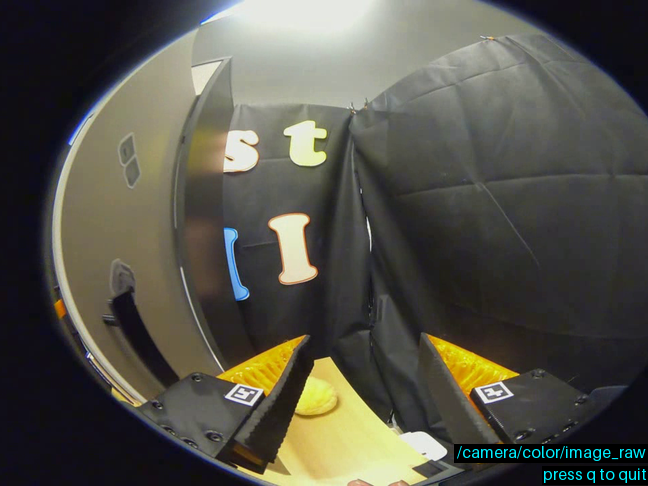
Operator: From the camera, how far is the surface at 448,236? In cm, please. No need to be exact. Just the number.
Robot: 50
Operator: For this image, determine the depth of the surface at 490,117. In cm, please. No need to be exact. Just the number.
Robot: 31
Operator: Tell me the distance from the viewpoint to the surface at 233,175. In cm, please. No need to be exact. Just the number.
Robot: 76
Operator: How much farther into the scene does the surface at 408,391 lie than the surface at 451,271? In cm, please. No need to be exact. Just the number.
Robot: 19
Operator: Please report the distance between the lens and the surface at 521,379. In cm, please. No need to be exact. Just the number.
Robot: 5
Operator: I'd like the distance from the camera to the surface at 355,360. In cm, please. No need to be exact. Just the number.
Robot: 89
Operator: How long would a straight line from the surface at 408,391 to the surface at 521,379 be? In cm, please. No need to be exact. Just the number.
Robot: 96
